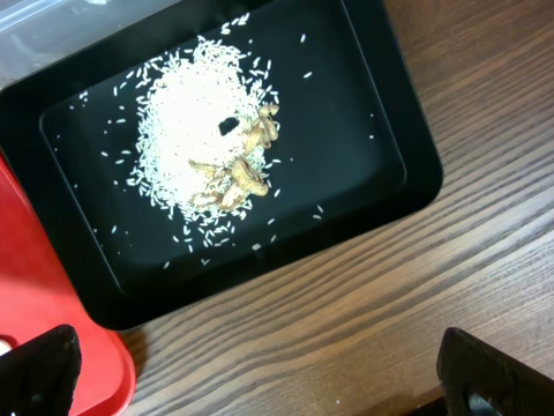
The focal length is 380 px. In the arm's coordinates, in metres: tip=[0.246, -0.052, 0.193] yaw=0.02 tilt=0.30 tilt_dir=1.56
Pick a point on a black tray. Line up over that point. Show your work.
Black tray: pixel (371, 178)
Spot straight below the gripper: (257, 218)
Error right in the image ≈ 0.088 m
Error up in the image ≈ 0.031 m
Image right, in the arm's axes = (cos(yaw), sin(yaw)) = (cos(0.02), sin(0.02)) = (1.000, 0.020)
Image up, in the arm's axes = (-sin(yaw), cos(yaw)) = (-0.020, 1.000)
Move = error right * image right + error up * image up = 0.088 * (1.000, 0.020) + 0.031 * (-0.020, 1.000) = (0.087, 0.033) m
New position = tip + move = (0.246, -0.052) + (0.087, 0.033) = (0.333, -0.019) m
Distance to move = sqrt(0.087^2 + 0.033^2) = 0.093 m
Lined up to begin with (within 0.02 m)? 0.093 >= 0.02, so no
